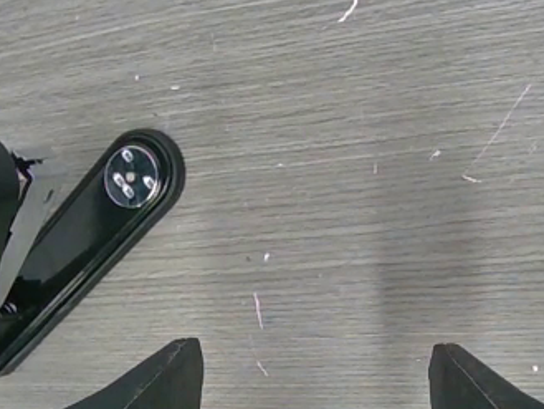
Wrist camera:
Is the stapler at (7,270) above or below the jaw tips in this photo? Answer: Above
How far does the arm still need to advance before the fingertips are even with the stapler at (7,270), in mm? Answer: 98 millimeters
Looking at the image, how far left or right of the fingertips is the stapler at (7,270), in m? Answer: Left by 0.133 meters
